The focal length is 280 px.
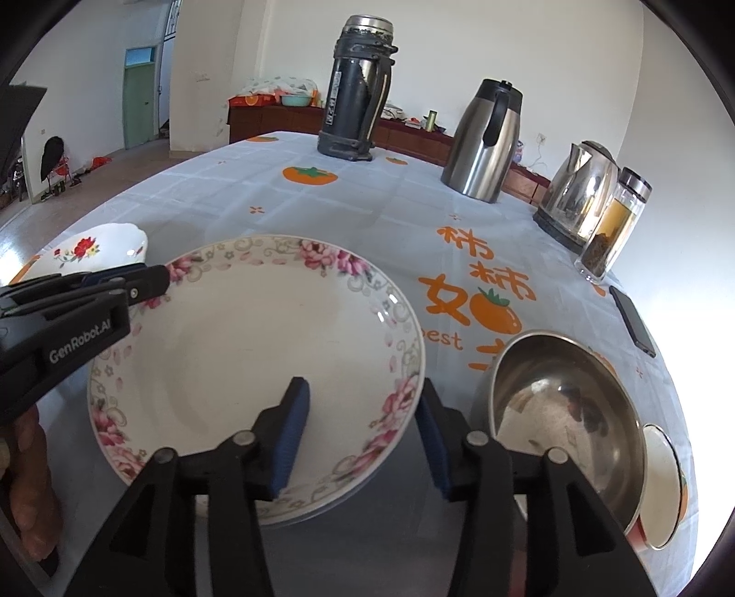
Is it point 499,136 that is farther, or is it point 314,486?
point 499,136

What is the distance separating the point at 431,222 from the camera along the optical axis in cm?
34.6

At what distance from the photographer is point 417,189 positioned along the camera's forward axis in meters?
0.444

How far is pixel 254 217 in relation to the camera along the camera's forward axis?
0.276 metres

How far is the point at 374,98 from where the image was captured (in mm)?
418

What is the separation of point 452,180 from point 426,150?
1.678 metres

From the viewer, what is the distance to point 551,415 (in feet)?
0.433

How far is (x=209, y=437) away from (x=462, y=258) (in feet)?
0.942

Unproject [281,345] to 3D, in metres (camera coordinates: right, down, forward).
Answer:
(-0.044, 0.018, 0.155)

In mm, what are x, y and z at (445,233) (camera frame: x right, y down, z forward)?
(108, -102, 332)

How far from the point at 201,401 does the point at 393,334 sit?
0.349ft

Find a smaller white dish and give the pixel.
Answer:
(662, 487)

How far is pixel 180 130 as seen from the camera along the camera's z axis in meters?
2.527

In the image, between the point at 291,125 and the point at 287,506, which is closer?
the point at 287,506

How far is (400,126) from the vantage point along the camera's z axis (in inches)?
69.30

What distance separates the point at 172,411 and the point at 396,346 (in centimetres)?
12.0

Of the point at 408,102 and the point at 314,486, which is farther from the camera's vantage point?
the point at 408,102

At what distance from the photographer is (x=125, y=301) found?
8.2 centimetres
